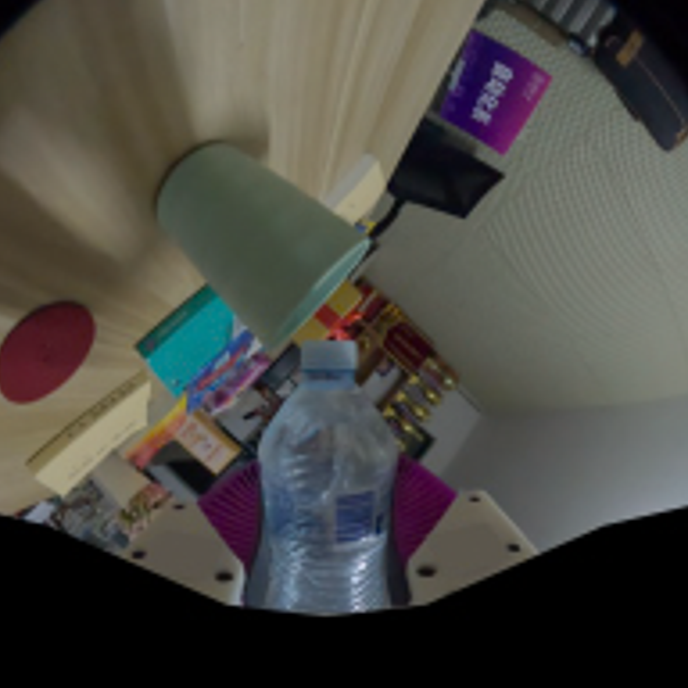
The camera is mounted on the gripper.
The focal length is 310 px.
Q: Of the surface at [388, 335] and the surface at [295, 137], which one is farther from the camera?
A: the surface at [388, 335]
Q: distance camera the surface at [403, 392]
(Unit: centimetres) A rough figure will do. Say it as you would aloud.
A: three hundred thirty-seven centimetres
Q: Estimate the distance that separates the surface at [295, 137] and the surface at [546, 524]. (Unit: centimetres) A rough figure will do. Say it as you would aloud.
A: two hundred seventy-eight centimetres
